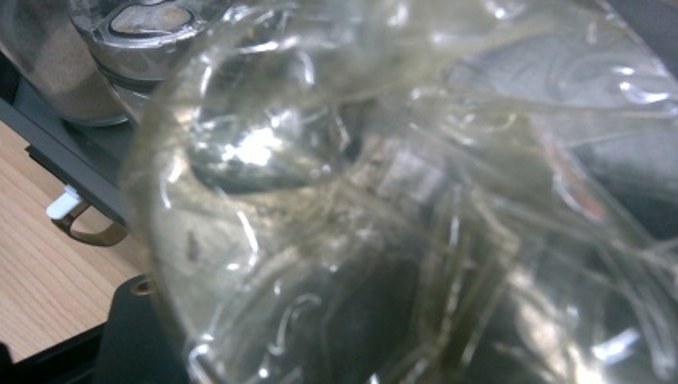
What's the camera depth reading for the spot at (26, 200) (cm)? The spot at (26, 200) is at a depth of 33.3 cm.
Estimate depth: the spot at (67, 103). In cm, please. The spot at (67, 103) is at a depth of 20.5 cm.
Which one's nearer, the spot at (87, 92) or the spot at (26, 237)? Out of the spot at (87, 92) and the spot at (26, 237), closest to the camera is the spot at (87, 92).
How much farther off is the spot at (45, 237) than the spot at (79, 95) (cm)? Compared with the spot at (79, 95), the spot at (45, 237) is farther from the lens by 11.7 cm.
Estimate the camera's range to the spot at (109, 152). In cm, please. Measured from the camera, the spot at (109, 152) is 22.0 cm away.
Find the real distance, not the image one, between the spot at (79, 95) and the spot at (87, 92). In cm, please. The distance separating the spot at (79, 95) and the spot at (87, 92) is roughly 0.5 cm.
